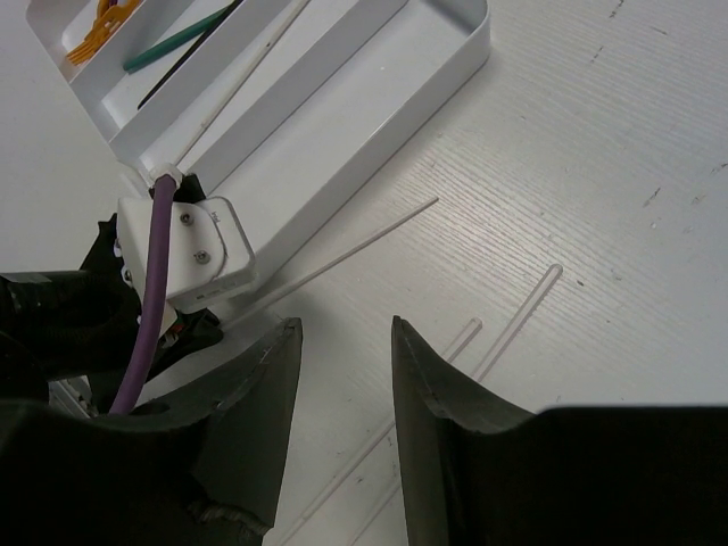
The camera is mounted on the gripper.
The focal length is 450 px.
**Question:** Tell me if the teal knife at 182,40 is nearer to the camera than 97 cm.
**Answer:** Yes.

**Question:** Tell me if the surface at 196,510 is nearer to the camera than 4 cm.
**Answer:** No.

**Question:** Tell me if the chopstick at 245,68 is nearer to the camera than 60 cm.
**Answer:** Yes.

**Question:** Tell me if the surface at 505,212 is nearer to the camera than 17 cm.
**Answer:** No.

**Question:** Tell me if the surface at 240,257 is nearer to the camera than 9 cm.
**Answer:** No.

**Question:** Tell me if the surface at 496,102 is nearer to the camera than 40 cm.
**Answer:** Yes.

